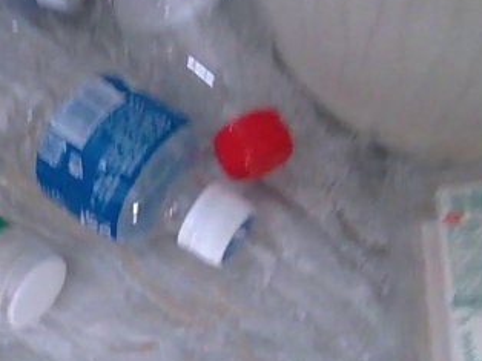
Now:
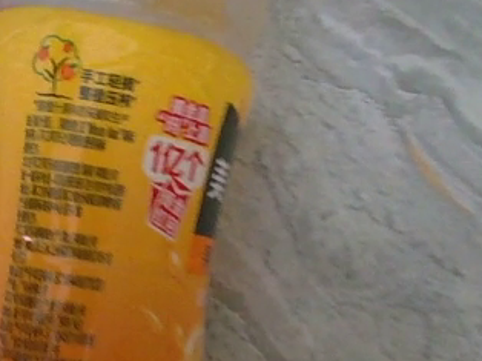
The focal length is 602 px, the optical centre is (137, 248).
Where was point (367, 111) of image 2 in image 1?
out of view
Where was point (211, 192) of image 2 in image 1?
out of view
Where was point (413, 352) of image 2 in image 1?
out of view
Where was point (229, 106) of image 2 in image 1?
out of view
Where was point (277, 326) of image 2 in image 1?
out of view
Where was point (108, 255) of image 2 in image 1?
out of view
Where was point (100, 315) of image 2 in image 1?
out of view
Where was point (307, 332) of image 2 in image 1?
out of view
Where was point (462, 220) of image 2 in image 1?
out of view
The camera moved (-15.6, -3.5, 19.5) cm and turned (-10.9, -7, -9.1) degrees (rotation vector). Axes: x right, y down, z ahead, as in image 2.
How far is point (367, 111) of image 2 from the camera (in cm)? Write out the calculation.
In image 1: out of view, so can't triangulate
Estimated depth ≈ 14.7 cm
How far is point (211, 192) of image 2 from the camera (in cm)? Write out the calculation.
In image 1: out of view, so can't triangulate
Estimated depth ≈ 12.2 cm
